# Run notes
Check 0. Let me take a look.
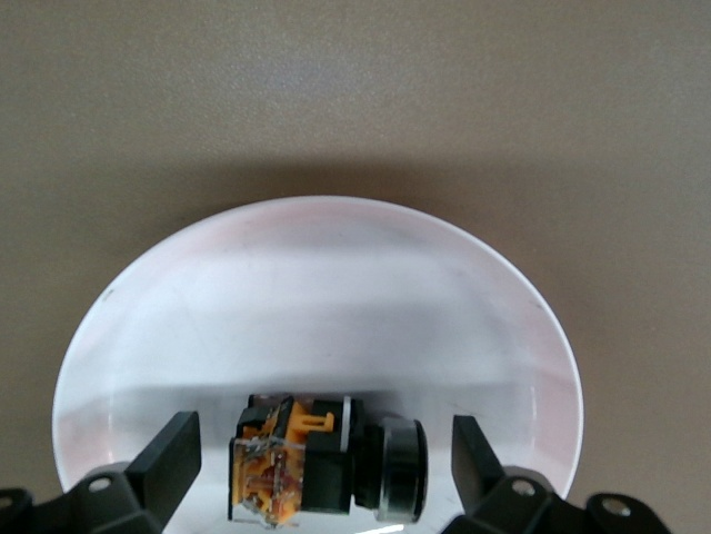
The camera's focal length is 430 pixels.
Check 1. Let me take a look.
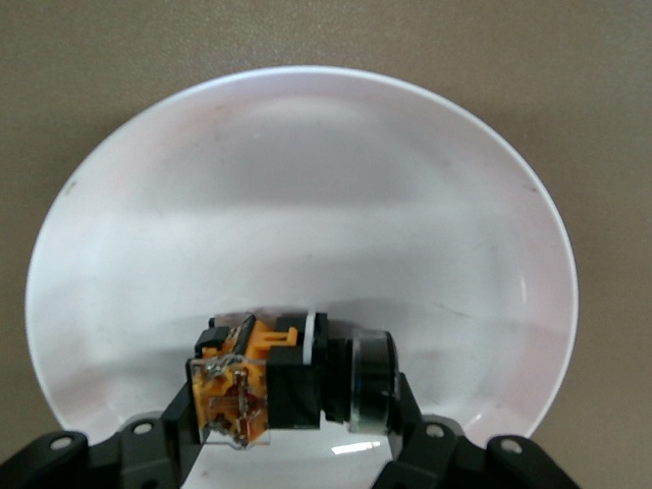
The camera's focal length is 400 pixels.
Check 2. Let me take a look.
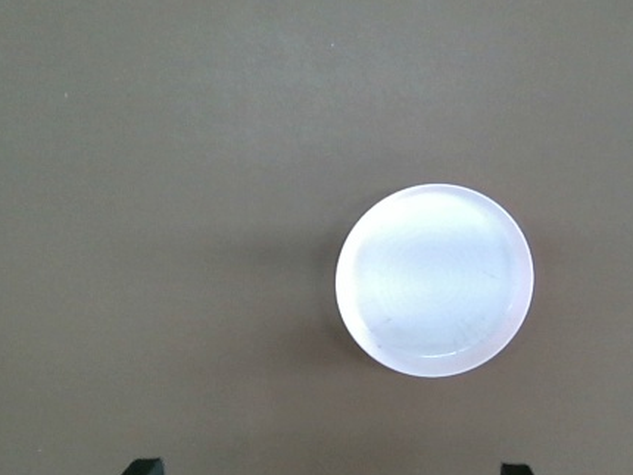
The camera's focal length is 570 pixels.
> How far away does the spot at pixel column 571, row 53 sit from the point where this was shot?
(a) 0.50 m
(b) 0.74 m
(a)
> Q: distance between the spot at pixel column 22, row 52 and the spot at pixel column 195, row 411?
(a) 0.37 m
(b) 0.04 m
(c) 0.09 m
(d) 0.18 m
(a)
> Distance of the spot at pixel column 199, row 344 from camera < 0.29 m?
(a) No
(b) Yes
(a)
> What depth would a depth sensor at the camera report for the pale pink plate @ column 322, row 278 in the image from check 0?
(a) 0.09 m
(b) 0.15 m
(b)
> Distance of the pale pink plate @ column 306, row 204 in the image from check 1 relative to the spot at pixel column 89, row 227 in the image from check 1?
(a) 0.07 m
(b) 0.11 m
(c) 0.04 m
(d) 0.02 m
(a)
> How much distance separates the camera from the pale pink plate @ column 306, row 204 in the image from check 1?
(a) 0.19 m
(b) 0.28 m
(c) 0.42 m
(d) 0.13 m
(d)
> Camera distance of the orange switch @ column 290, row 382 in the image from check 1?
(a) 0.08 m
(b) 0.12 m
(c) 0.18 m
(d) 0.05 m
(b)
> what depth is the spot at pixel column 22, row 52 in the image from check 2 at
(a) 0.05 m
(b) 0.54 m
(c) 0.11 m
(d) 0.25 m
(b)
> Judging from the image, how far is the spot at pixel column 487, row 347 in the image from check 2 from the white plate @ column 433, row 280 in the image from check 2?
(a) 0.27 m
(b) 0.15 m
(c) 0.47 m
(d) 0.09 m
(d)
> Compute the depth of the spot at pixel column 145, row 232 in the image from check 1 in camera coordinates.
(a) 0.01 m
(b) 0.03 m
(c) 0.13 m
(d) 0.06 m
(c)
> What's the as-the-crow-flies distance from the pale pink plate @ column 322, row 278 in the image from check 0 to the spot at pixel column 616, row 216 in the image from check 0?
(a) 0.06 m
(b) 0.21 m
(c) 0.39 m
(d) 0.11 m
(d)
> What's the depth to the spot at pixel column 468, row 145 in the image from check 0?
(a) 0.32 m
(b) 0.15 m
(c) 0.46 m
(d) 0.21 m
(b)
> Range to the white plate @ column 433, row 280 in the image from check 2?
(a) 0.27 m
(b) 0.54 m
(b)
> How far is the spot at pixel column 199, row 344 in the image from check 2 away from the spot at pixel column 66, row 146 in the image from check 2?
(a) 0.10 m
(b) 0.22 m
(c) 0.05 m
(b)
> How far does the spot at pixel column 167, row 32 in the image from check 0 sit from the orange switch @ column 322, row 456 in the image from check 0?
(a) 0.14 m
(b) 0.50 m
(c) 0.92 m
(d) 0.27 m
(a)
